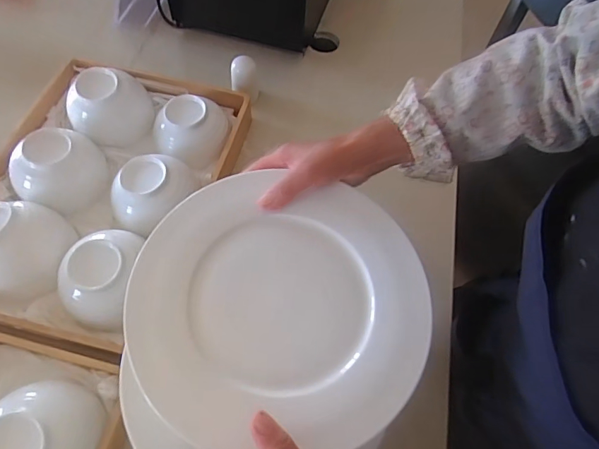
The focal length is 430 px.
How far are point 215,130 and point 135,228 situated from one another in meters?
0.187

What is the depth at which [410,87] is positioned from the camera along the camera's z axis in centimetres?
40.5

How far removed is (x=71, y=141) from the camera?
1.864 ft

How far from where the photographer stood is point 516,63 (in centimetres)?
38.1

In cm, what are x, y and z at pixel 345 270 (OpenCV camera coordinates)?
(4.1, 4.1, 39.0)

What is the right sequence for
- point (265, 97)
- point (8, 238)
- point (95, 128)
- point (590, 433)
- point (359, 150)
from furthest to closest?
1. point (265, 97)
2. point (95, 128)
3. point (8, 238)
4. point (359, 150)
5. point (590, 433)

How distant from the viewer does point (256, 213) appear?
40.6 centimetres

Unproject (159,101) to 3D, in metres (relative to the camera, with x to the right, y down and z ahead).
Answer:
(-0.224, -0.198, 0.693)

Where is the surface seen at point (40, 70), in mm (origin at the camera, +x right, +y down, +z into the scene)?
(-487, -289, 810)

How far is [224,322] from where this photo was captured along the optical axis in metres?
0.369

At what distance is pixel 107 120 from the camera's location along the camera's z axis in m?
0.615

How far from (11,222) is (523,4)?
1.029 meters

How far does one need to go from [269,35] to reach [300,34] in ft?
0.200

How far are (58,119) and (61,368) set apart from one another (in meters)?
0.383

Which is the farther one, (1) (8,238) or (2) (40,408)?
(1) (8,238)

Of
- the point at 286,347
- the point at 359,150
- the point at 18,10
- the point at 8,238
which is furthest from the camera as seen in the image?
the point at 18,10

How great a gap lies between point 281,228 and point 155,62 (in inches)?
21.69

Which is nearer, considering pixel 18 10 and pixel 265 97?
pixel 265 97

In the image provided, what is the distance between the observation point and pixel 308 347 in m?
0.358

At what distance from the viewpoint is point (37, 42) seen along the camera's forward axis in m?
0.827

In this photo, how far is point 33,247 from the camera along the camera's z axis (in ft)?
1.664

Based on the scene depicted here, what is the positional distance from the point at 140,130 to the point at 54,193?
0.542ft

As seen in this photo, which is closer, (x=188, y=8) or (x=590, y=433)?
(x=590, y=433)
